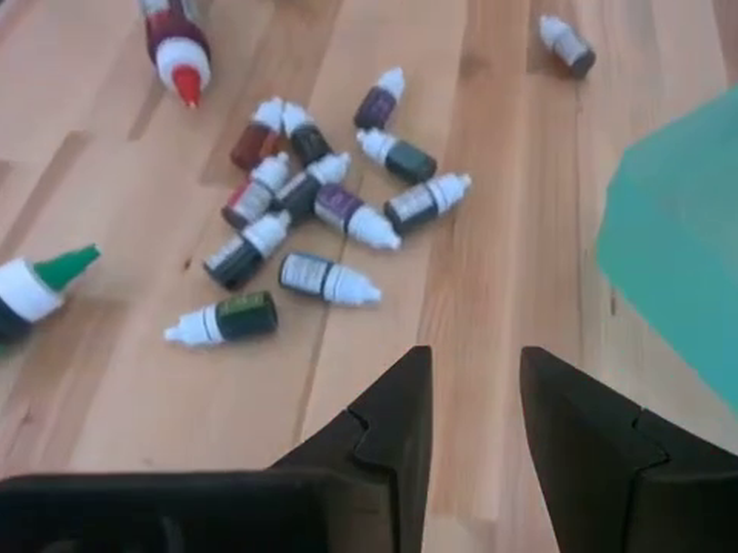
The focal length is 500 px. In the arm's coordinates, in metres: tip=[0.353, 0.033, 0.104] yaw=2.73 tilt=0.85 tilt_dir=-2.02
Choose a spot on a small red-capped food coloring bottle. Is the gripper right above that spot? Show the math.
Small red-capped food coloring bottle: at (179, 52)
Going straight down, the gripper lands at: (442, 453)
Gap right in the image ≈ -0.150 m
Gap up in the image ≈ 0.212 m
Image right, in the arm's axes = (cos(yaw), sin(yaw)) = (cos(2.73), sin(2.73)) = (-0.916, 0.400)
Image up, in the arm's axes = (-sin(yaw), cos(yaw)) = (-0.400, -0.916)
Move = gap right * image right + gap up * image up = -0.150 * (-0.916, 0.400) + 0.212 * (-0.400, -0.916) = (0.053, -0.254) m
New position = tip + move = (0.353, 0.033) + (0.053, -0.254) = (0.406, -0.221) m
Distance to move = sqrt(0.053^2 + (-0.254)^2) = 0.259 m
Lined up (within 0.02 m)? 0.259 >= 0.02, so no
